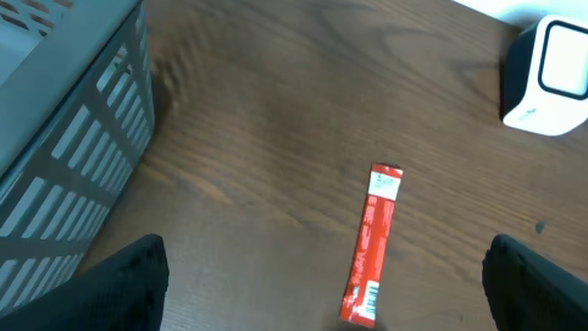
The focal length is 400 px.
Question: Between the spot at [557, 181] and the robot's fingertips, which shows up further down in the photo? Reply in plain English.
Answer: The robot's fingertips are further down in the photo.

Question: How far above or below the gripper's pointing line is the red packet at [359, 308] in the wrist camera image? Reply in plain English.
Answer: Aligning the fingers with the red packet at [359, 308], as seen in the wrist camera, takes a vertical move of 26.0 centimeters down.

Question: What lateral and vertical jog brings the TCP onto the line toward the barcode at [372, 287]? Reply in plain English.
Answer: Lining up the fingers on the barcode at [372, 287] means moving them 4.7 centimeters to the right and 24.9 centimeters down.

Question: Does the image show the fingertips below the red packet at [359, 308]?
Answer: No.

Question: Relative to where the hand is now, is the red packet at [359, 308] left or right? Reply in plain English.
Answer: To bring the tool in line with the red packet at [359, 308], nudge it right.

